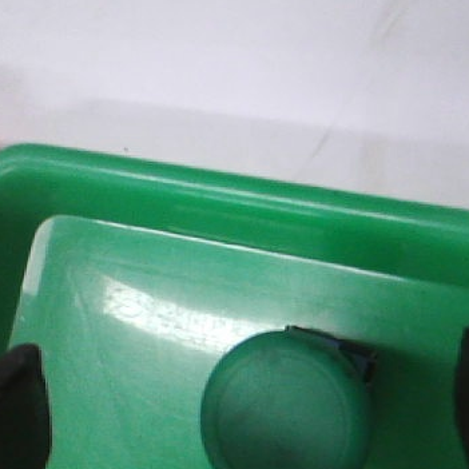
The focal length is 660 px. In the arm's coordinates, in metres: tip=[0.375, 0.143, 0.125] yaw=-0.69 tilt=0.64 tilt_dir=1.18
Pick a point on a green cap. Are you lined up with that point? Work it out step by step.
Green cap: at (289, 420)
Spot straight below the gripper: (291, 384)
Offset right in the image: about -0.001 m
Offset up in the image: about -0.007 m
Image right, in the arm's axes = (cos(yaw), sin(yaw)) = (cos(-0.69), sin(-0.69)) = (0.771, -0.637)
Image up, in the arm's axes = (-sin(yaw), cos(yaw)) = (0.637, 0.771)
Move = offset right * image right + offset up * image up = -0.001 * (0.771, -0.637) + (-0.007) * (0.637, 0.771) = (-0.005, -0.005) m
New position = tip + move = (0.375, 0.143) + (-0.005, -0.005) = (0.370, 0.138) m
Distance to move = sqrt((-0.005)^2 + (-0.005)^2) = 0.007 m
Lined up (within 0.02 m)? 0.007 < 0.02, so yes
